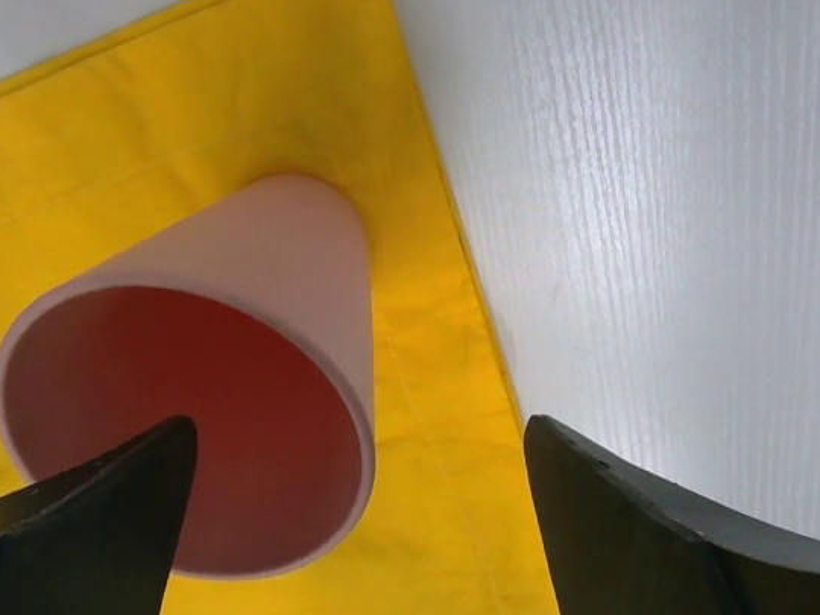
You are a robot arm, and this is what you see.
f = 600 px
Prompt: how far left or right do the fingers have to go to be in line with the cup
Response: Left 2.2 centimetres.

Prompt: Does the TCP fall short of the cup after 2 centimetres along its heading?
Response: Nope.

